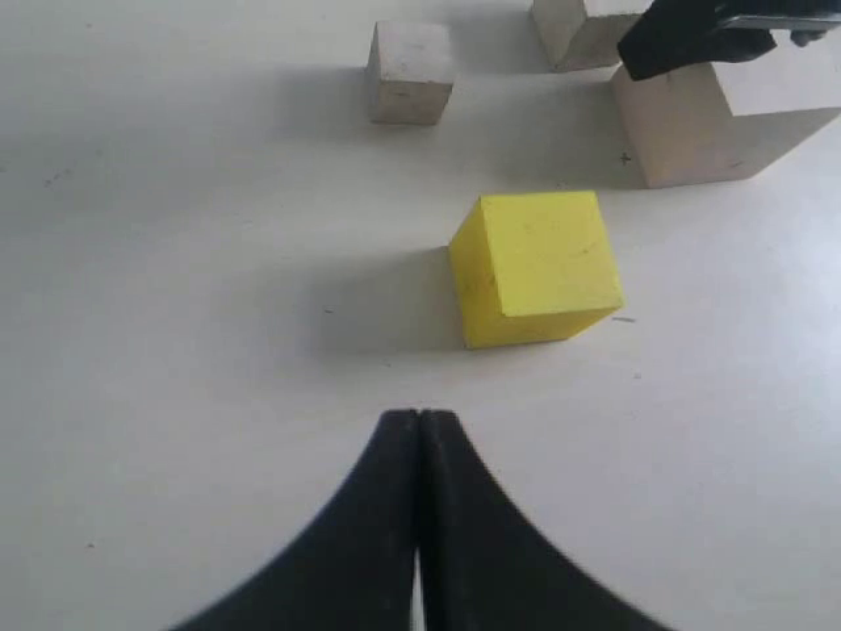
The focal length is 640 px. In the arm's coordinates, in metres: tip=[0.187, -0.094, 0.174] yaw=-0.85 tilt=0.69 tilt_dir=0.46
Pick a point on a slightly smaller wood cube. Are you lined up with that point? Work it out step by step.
Slightly smaller wood cube: pixel (410, 65)
Spot straight below the gripper: (334, 476)
Offset right in the image ≈ 0.029 m
Offset up in the image ≈ 0.209 m
Image right, in the arm's axes = (cos(yaw), sin(yaw)) = (cos(-0.85), sin(-0.85)) = (0.660, -0.751)
Image up, in the arm's axes = (-sin(yaw), cos(yaw)) = (0.751, 0.660)
Move = offset right · image right + offset up · image up = 0.029 · (0.660, -0.751) + 0.209 · (0.751, 0.660) = (0.176, 0.116) m
Goal = tip + move = (0.187, -0.094) + (0.176, 0.116) = (0.363, 0.022) m
Distance to move = √(0.176² + 0.116²) = 0.211 m
Lined up (within 0.02 m)? 0.211 ≥ 0.02, so no
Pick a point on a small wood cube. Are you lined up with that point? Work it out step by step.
Small wood cube: pixel (582, 32)
Spot straight below the gripper: (334, 476)
Offset right in the image ≈ 0.129 m
Offset up in the image ≈ 0.246 m
Image right, in the arm's axes = (cos(yaw), sin(yaw)) = (cos(-0.85), sin(-0.85)) = (0.660, -0.751)
Image up, in the arm's axes = (-sin(yaw), cos(yaw)) = (0.751, 0.660)
Move = offset right · image right + offset up · image up = 0.129 · (0.660, -0.751) + 0.246 · (0.751, 0.660) = (0.270, 0.065) m
Goal = tip + move = (0.187, -0.094) + (0.270, 0.065) = (0.457, -0.029) m
Distance to move = √(0.270² + 0.065²) = 0.278 m
Lined up (within 0.02 m)? 0.278 ≥ 0.02, so no
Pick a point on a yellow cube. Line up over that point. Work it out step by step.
Yellow cube: pixel (532, 263)
Spot straight below the gripper: (334, 476)
Offset right in the image ≈ 0.081 m
Offset up in the image ≈ 0.092 m
Image right, in the arm's axes = (cos(yaw), sin(yaw)) = (cos(-0.85), sin(-0.85)) = (0.660, -0.751)
Image up, in the arm's axes = (-sin(yaw), cos(yaw)) = (0.751, 0.660)
Move = offset right · image right + offset up · image up = 0.081 · (0.660, -0.751) + 0.092 · (0.751, 0.660) = (0.123, 0.000) m
Goal = tip + move = (0.187, -0.094) + (0.123, 0.000) = (0.310, -0.094) m
Distance to move = √(0.123² + 0.000²) = 0.123 m
Lined up before moving (within 0.02 m)? 0.123 ≥ 0.02, so no
